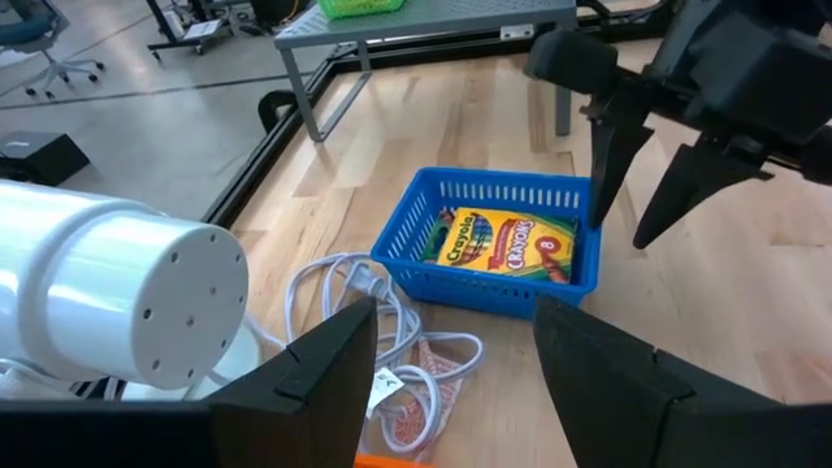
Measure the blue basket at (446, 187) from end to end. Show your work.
Real size: about 15.0 cm
Edges: (381, 235), (599, 250)
Apparent size = sqrt((599 - 381)^2 + (250 - 235)^2) = 219 px
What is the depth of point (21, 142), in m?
2.56
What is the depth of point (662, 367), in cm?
6.8
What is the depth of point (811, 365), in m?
0.25
